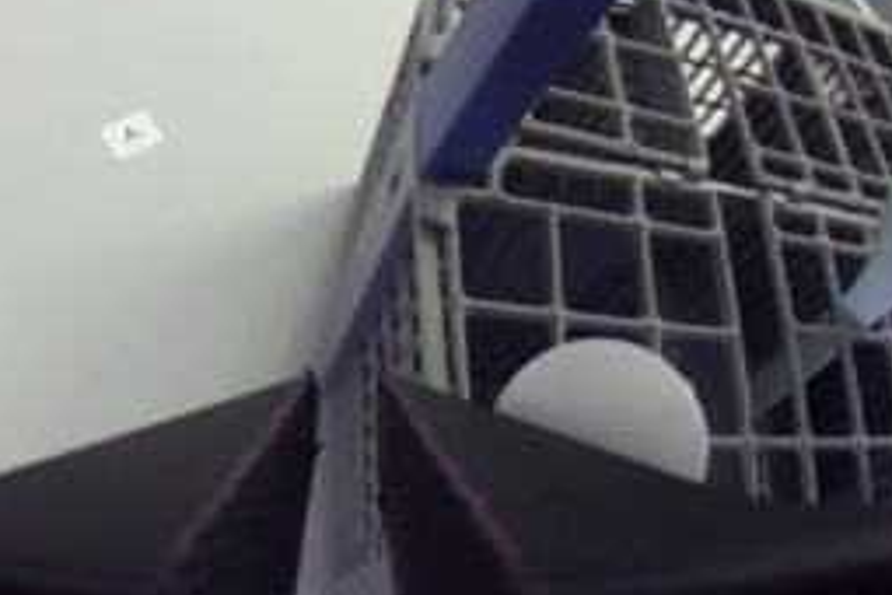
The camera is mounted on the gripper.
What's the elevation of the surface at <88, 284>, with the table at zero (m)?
0.000
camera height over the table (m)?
0.221
